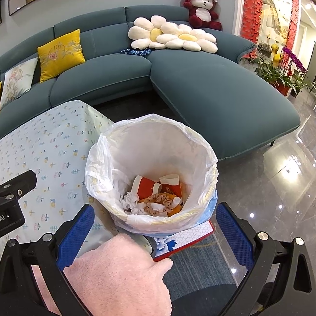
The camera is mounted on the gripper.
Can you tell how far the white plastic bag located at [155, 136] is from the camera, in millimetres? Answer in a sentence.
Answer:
Along the camera's viewing axis, the white plastic bag located at [155, 136] is 389 millimetres out.
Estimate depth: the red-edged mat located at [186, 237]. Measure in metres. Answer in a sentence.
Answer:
The camera is separated from the red-edged mat located at [186, 237] by 0.430 metres.
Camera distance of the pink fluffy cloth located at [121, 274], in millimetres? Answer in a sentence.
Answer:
From where the picture was taken, the pink fluffy cloth located at [121, 274] is about 140 millimetres away.
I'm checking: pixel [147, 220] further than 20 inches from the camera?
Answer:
No
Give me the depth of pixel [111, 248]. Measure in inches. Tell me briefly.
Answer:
The distance from the camera to pixel [111, 248] is 7.2 inches.
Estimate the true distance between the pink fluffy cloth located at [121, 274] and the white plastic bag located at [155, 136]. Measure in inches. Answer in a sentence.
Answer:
distance from the pink fluffy cloth located at [121, 274] to the white plastic bag located at [155, 136] is roughly 12.6 inches
